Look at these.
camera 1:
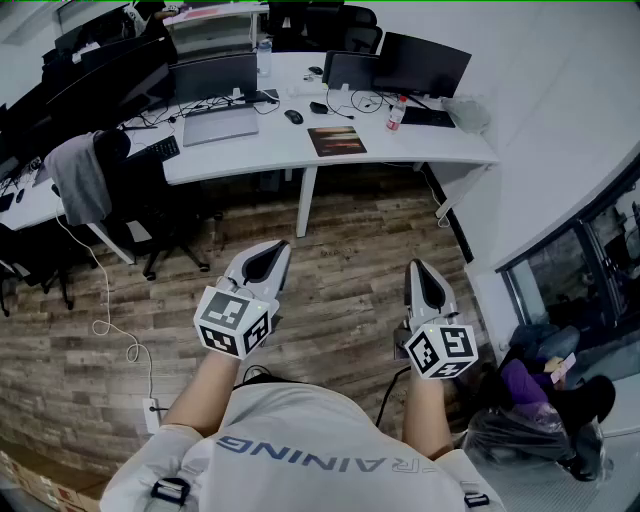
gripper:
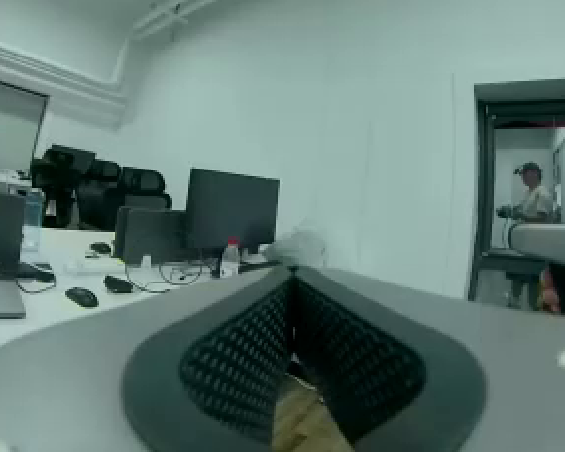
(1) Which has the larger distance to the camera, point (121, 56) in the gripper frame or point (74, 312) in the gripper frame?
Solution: point (121, 56) in the gripper frame
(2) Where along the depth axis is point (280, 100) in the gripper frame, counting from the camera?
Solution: 2.02 meters
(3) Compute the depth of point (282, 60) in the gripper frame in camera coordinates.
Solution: 2.01 meters
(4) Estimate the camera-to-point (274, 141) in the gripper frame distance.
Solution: 2.06 meters
